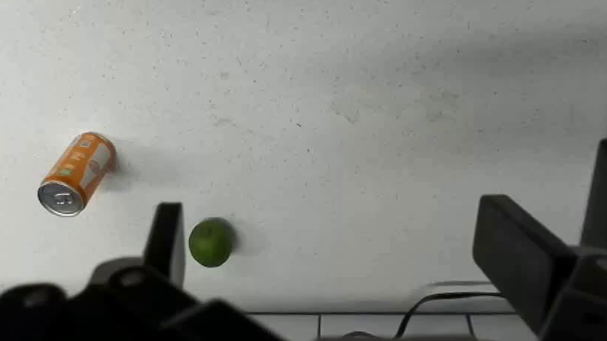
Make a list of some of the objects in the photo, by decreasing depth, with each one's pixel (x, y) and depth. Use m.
green lime: [211, 242], 0.705 m
orange soda can: [68, 187], 0.605 m

